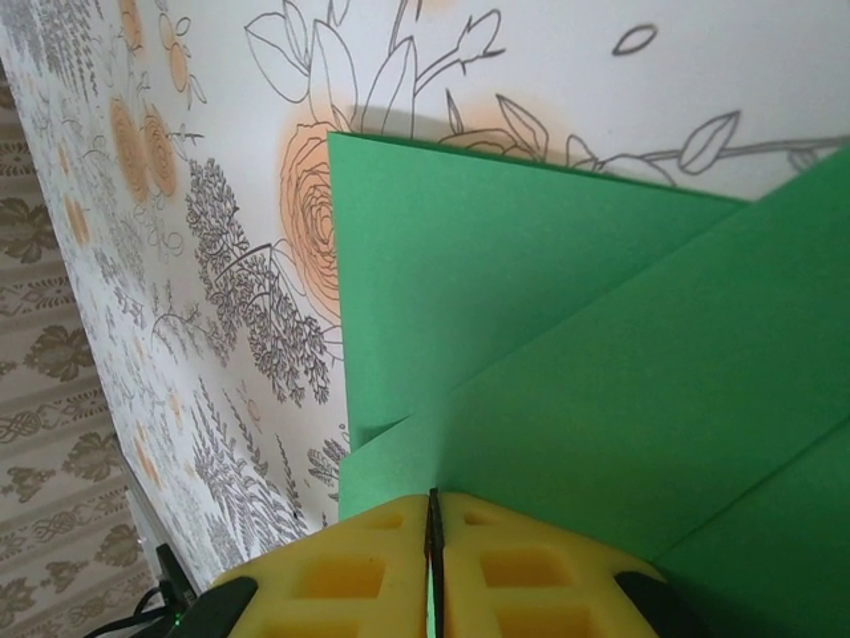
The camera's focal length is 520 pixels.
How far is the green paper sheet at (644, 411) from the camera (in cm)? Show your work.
Real span ~ 2.7 cm
Opposite edges: (581, 309), (711, 518)
Apparent span = sqrt((711 - 581)**2 + (518 - 309)**2) = 246 px
Distance = focal length * real span / apparent span = 520 * 2.7 / 246 = 5.7 cm
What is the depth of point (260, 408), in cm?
16.3
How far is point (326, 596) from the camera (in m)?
0.069
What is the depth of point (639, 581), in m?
0.060
